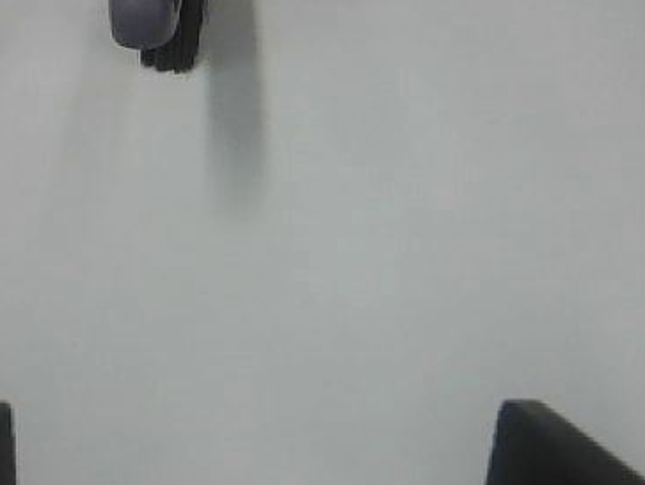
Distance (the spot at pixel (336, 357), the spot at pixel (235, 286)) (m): 0.06
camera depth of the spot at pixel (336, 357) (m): 0.41
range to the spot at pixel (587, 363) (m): 0.41
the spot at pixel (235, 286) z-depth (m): 0.43
